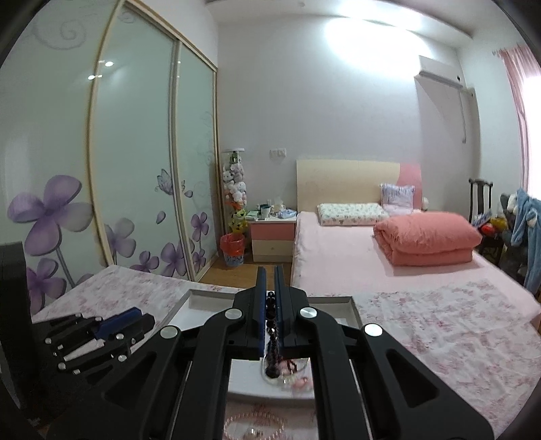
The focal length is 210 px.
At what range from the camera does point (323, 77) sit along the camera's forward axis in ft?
6.22

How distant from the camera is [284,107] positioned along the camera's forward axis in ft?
6.76

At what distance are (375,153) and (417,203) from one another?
0.75 metres

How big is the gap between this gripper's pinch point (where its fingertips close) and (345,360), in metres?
0.08

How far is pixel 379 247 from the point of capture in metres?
1.31

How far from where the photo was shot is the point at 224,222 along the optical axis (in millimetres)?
2418

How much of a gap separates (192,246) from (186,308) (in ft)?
4.87

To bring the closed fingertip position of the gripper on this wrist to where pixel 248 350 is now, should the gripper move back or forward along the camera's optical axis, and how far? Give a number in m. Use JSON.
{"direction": "back", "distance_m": 0.064}

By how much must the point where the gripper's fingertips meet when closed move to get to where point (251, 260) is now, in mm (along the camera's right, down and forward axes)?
(-199, 401, 2077)

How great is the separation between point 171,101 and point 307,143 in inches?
56.57

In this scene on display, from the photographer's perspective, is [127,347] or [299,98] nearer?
[127,347]

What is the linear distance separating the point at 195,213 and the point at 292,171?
1115mm

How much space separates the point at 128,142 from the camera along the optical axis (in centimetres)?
99.1

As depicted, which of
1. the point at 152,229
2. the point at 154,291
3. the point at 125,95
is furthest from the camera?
the point at 152,229

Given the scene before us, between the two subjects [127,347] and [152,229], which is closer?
[127,347]

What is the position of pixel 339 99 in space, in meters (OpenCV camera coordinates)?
(0.771, -1.333, 1.938)

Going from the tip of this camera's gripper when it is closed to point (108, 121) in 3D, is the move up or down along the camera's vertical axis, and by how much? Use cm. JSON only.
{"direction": "up", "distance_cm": 57.4}

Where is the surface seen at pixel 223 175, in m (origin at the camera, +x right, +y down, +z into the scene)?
(-0.497, -0.467, 2.149)

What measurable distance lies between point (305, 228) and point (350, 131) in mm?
1220

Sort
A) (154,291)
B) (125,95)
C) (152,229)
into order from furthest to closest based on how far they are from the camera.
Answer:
(152,229) → (125,95) → (154,291)

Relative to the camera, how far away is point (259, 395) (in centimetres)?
17.4

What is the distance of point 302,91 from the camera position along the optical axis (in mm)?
1980

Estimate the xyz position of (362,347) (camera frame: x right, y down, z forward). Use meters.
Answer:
(0.034, 0.047, 0.061)

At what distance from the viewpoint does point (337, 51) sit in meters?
1.76

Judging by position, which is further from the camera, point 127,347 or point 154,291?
point 154,291

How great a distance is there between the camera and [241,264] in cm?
213.4

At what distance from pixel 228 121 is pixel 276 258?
1.62m
